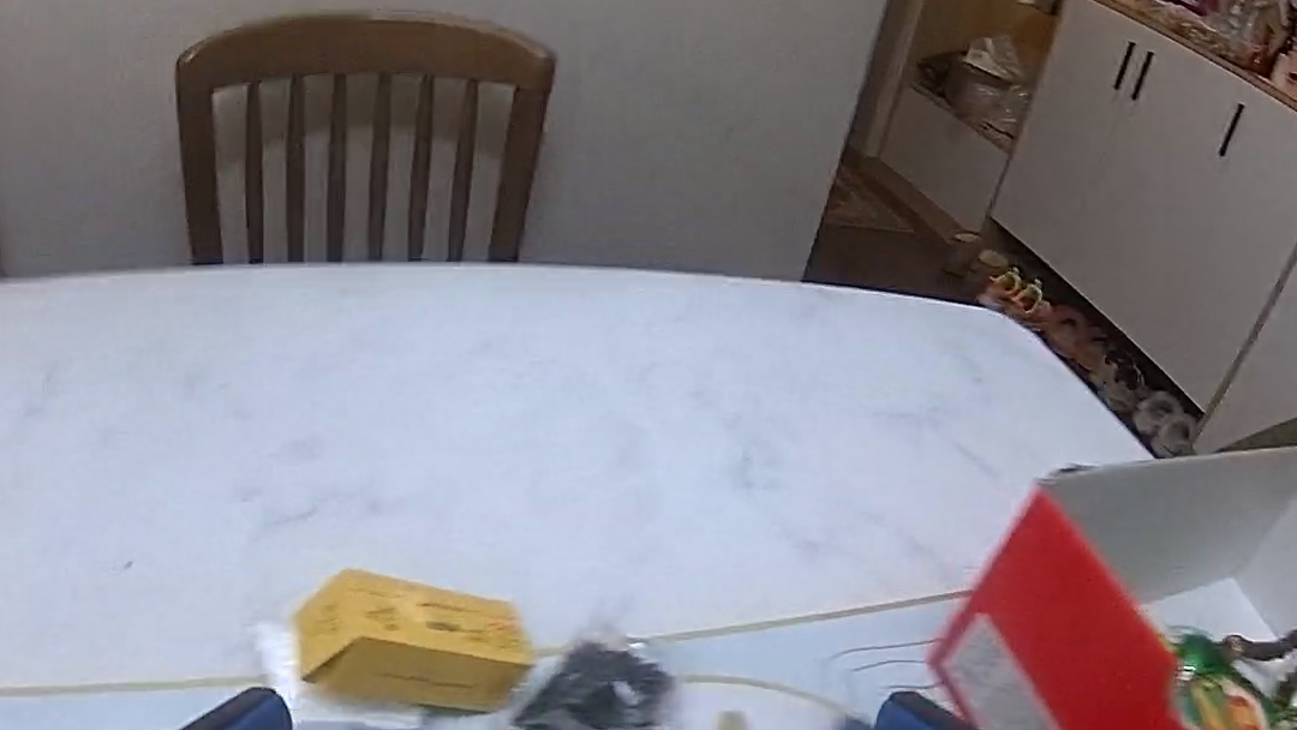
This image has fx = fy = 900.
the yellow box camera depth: 28 cm
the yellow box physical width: 4 cm
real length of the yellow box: 8 cm
